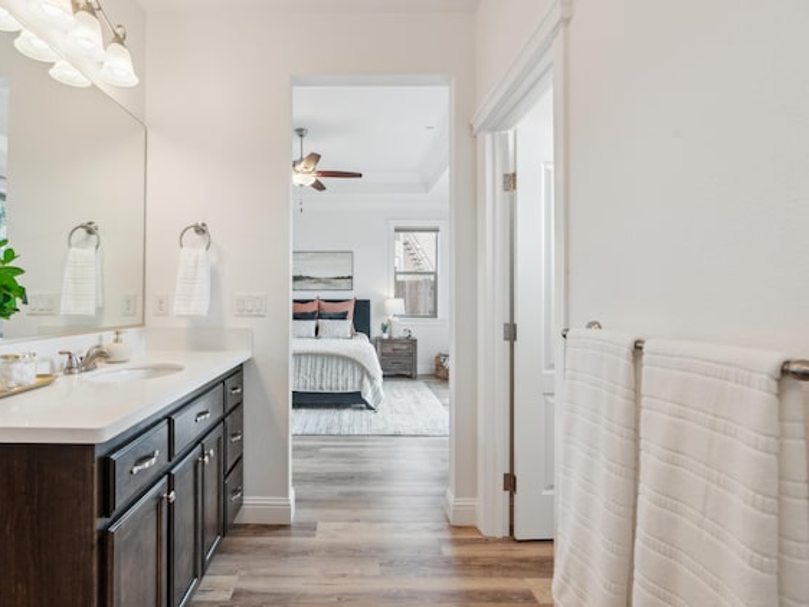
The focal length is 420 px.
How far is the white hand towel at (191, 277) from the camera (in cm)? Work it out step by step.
Edges: (193, 247), (191, 316)
Physical span ≈ 35.8 cm
Span in the image = √((193 - 191)² + (316 - 247)²) = 69 px
Depth = focal length · physical span / span in the image = 420 · 35.8 / 69 = 217.9 cm
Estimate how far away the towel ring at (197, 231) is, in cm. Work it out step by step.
Edges: (178, 236), (210, 236)
Physical span ≈ 17.4 cm
Span in the image = 210 - 178 = 32 px
Depth = focal length · physical span / span in the image = 420 · 17.4 / 32 = 228.4 cm
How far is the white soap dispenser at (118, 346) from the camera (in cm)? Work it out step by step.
Edges: (117, 329), (117, 363)
Physical span ≈ 15.2 cm
Span in the image = 363 - 329 = 34 px
Depth = focal length · physical span / span in the image = 420 · 15.2 / 34 = 187.8 cm
